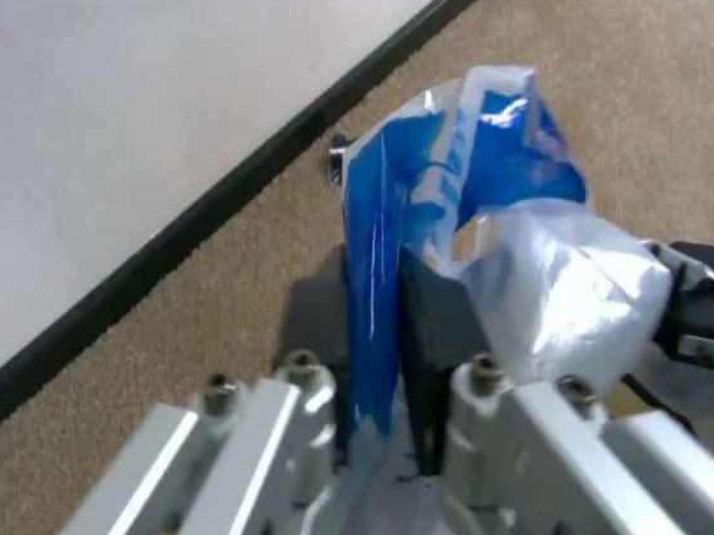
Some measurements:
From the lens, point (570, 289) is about 14.9 centimeters away.
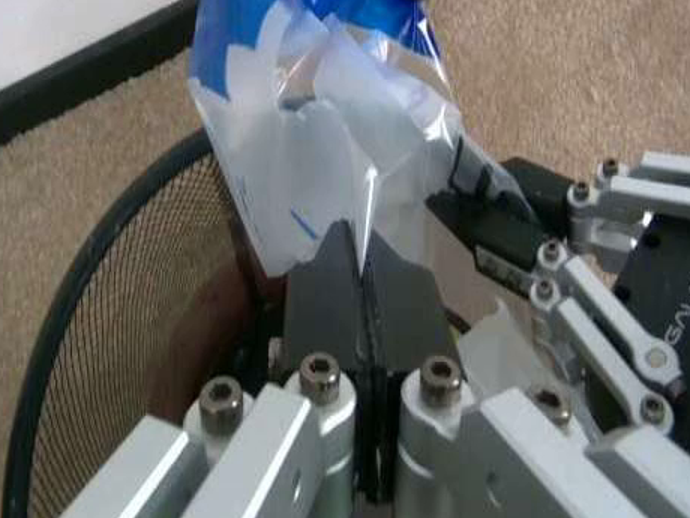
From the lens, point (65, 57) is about 44.3 centimeters away.
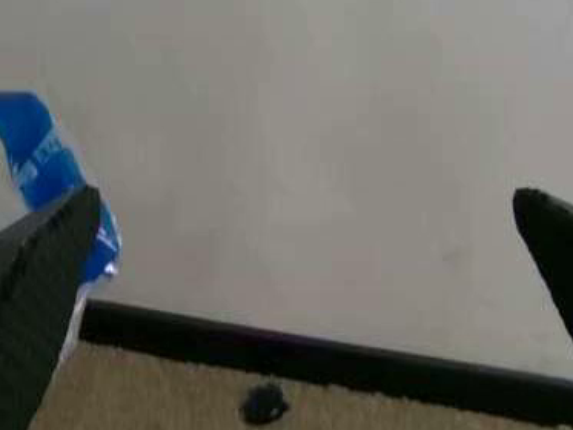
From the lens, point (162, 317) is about 62.1 centimeters away.
